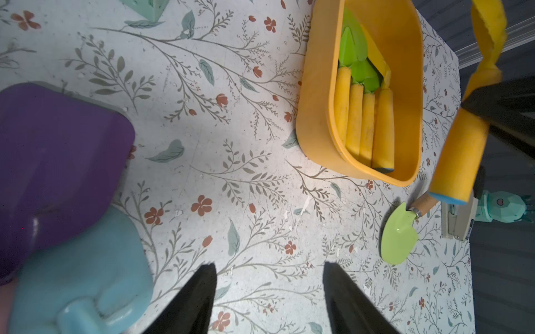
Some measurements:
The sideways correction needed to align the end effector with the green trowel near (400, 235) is 21.2 cm right.
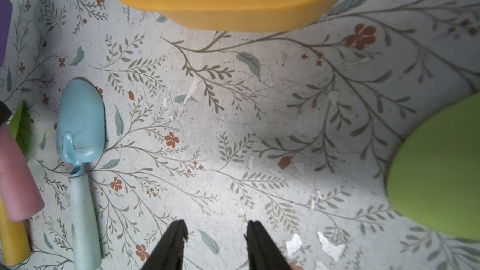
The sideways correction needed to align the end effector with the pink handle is 20.6 cm left.
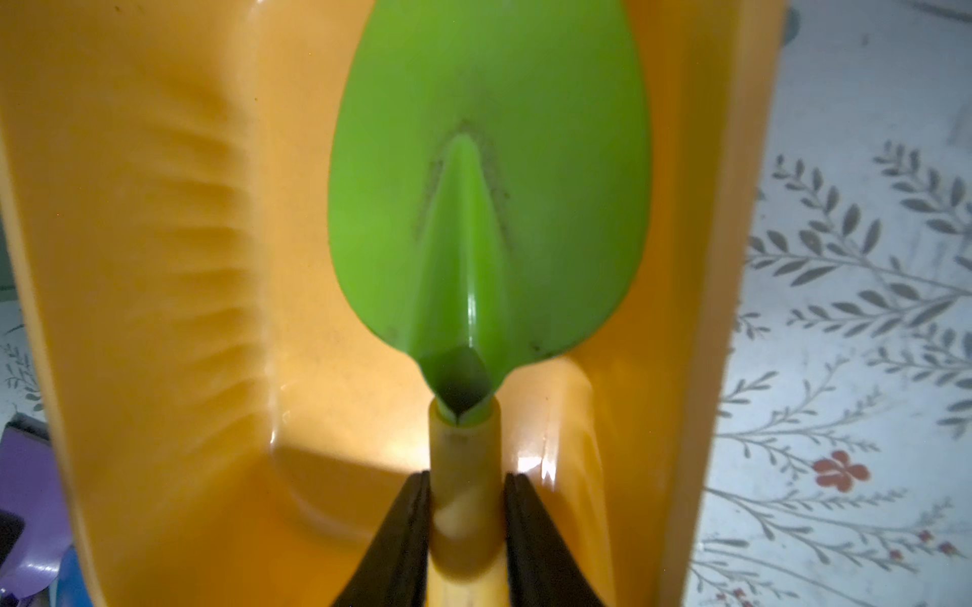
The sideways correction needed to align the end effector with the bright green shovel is 0.3 cm right.
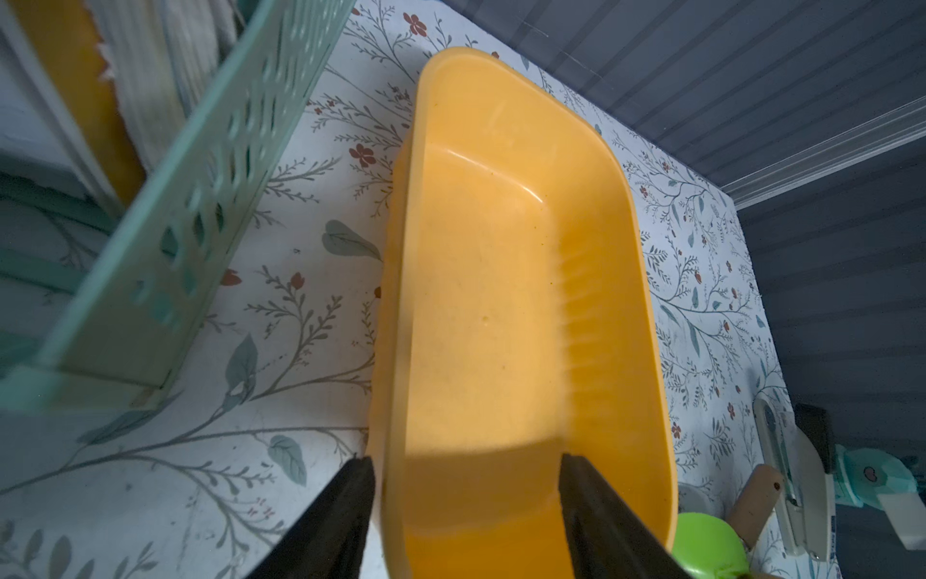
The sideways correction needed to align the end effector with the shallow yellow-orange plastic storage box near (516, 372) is 3.5 cm right.
